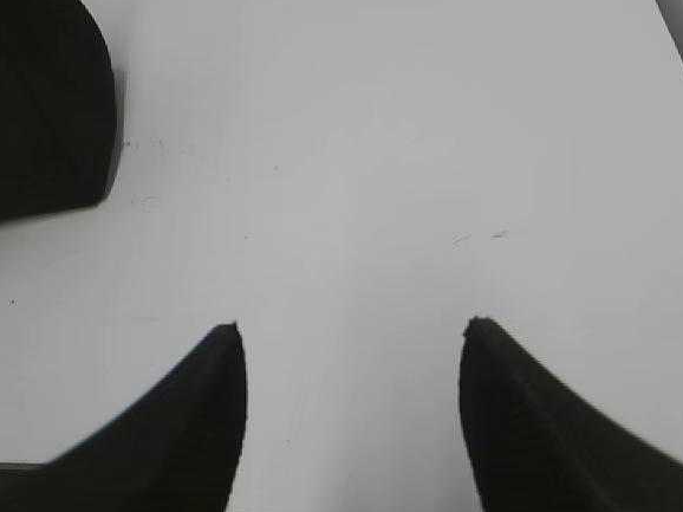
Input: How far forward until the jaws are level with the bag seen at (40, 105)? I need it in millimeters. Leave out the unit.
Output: 261
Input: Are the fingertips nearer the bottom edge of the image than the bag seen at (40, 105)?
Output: yes
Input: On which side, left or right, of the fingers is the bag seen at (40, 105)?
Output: left
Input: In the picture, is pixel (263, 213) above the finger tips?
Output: yes
